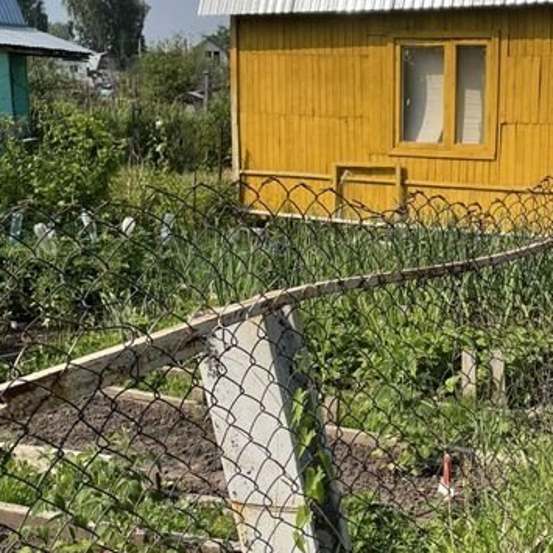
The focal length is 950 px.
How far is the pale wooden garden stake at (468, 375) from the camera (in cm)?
491.8
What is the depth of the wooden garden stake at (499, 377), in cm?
461.7
